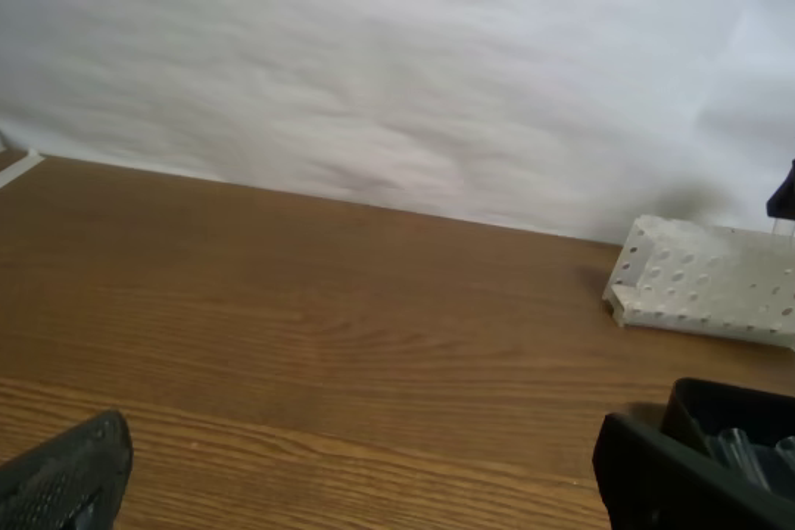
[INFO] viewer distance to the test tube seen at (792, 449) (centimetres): 32.6
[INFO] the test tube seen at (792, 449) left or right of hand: right
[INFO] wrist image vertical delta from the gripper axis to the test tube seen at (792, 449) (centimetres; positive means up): -18.5
